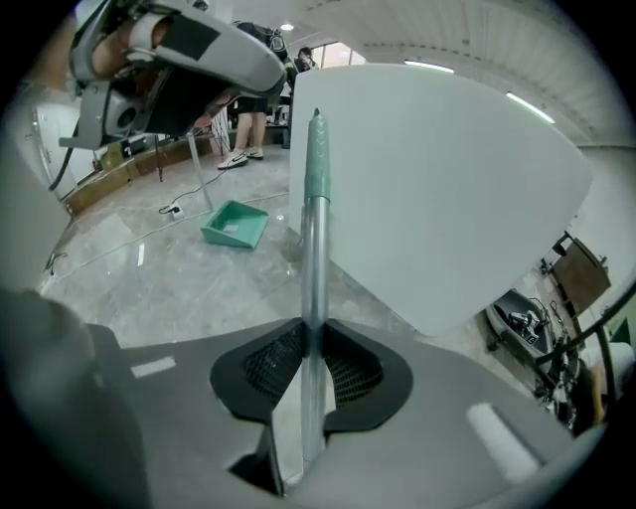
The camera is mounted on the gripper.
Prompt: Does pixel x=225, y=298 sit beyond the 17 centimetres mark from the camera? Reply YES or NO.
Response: YES

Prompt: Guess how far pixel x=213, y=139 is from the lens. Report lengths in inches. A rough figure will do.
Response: Looks like 67 inches.

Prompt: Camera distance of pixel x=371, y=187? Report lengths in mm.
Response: 334 millimetres.

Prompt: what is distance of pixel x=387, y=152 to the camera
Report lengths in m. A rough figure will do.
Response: Maybe 0.27 metres.

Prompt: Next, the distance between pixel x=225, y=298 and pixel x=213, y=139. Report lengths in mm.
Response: They're about 2633 millimetres apart.

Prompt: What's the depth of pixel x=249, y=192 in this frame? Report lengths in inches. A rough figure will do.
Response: I'd estimate 37 inches.

